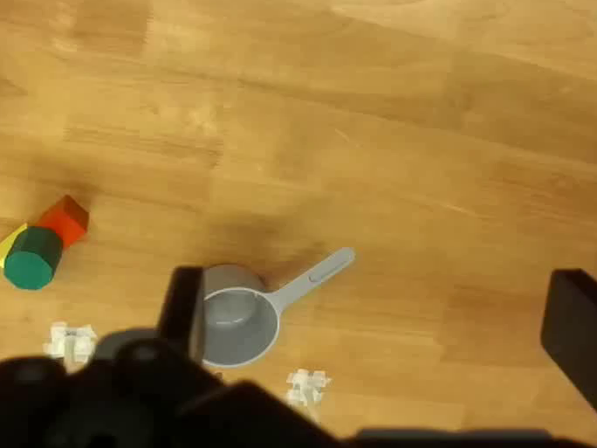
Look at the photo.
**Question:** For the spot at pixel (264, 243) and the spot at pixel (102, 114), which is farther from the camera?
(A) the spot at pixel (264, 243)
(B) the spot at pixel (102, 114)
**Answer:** (A)

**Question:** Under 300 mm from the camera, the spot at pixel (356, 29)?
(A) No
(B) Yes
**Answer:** (A)

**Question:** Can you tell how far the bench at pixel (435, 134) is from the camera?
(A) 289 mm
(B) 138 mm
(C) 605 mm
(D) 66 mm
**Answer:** (C)

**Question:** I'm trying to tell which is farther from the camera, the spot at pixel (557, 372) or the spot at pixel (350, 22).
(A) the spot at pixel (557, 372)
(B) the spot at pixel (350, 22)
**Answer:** (A)

